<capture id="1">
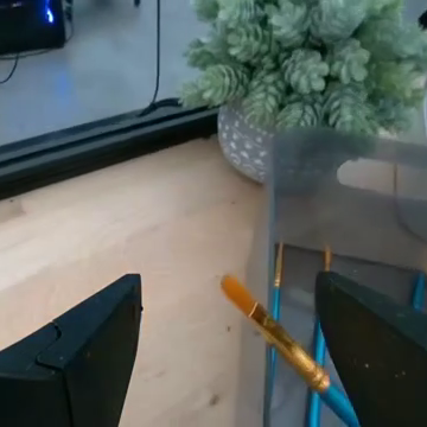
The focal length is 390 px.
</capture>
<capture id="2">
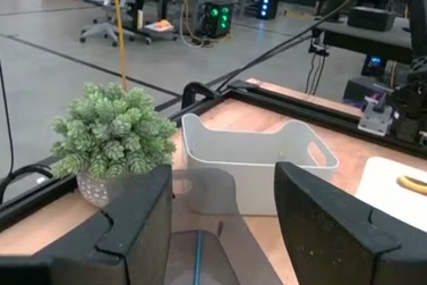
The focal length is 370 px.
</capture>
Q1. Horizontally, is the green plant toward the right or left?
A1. Left

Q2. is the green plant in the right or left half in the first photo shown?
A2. Right

